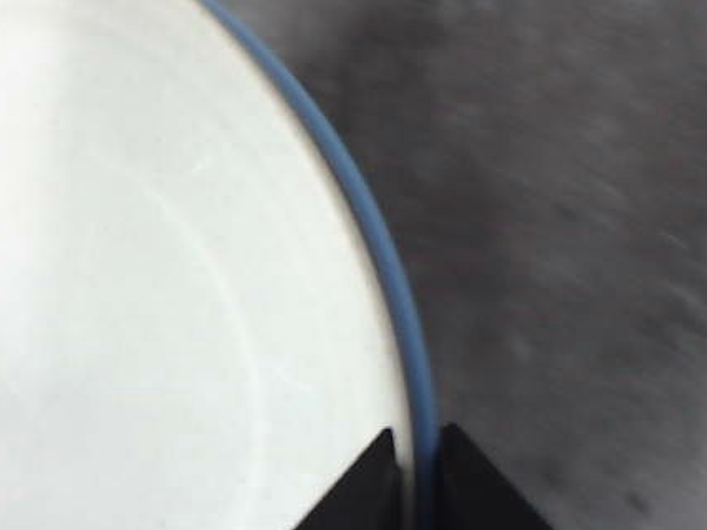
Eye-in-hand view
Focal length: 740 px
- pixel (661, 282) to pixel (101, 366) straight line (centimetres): 15.1
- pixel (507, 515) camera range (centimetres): 9.0
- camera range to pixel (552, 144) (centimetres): 23.8
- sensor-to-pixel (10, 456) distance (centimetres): 17.6
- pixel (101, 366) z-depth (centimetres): 16.1
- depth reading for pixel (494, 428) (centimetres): 22.9
